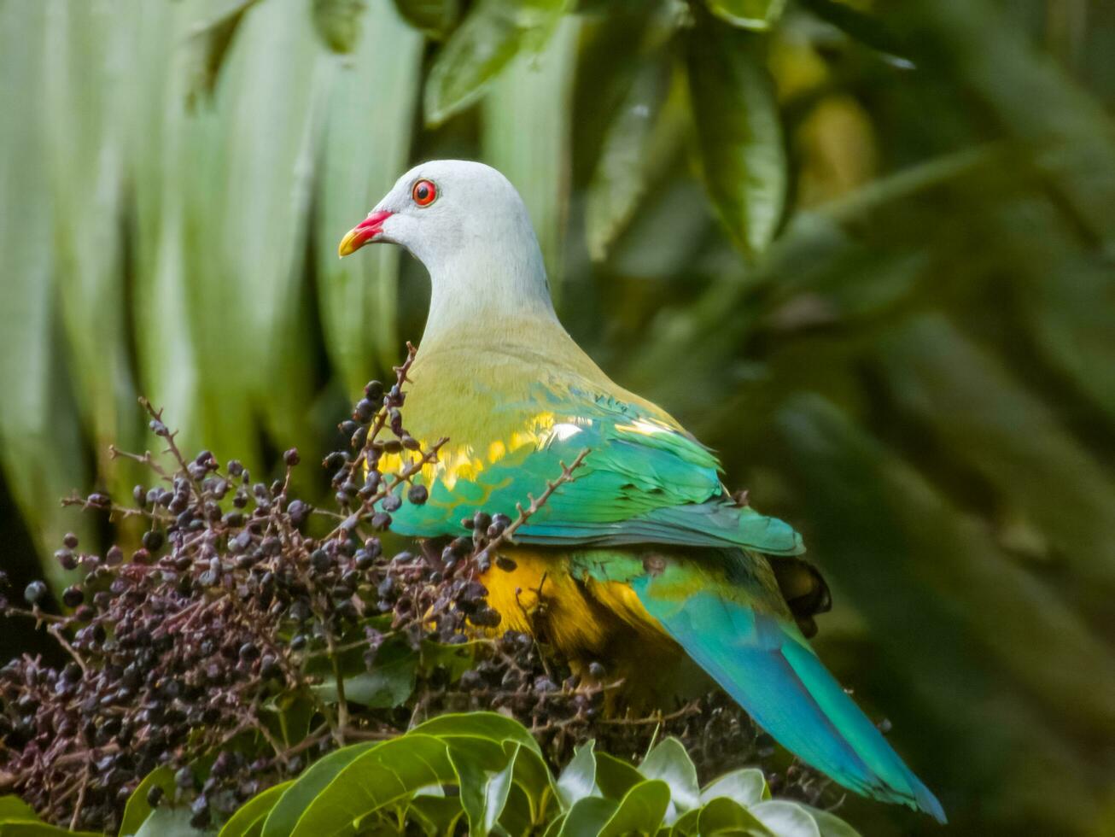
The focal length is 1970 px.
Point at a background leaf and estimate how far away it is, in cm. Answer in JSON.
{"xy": [738, 133], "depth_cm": 108.7}
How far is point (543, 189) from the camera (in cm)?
111.0
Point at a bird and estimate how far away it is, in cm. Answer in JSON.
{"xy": [619, 503], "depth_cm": 78.5}
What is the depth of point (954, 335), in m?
1.48
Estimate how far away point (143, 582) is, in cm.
66.3
